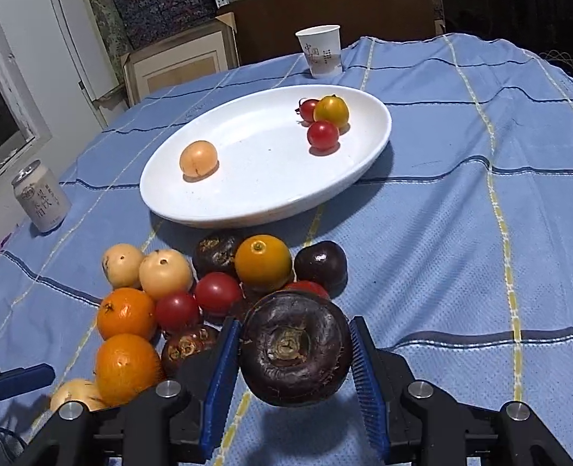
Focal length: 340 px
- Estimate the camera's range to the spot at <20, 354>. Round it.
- About 23 centimeters
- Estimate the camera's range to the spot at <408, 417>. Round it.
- About 7 centimeters
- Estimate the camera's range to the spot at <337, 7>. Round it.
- About 111 centimeters
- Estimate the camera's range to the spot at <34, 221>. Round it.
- About 37 centimeters
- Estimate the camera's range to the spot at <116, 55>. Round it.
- About 143 centimeters
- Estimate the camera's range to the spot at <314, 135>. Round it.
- About 31 centimeters
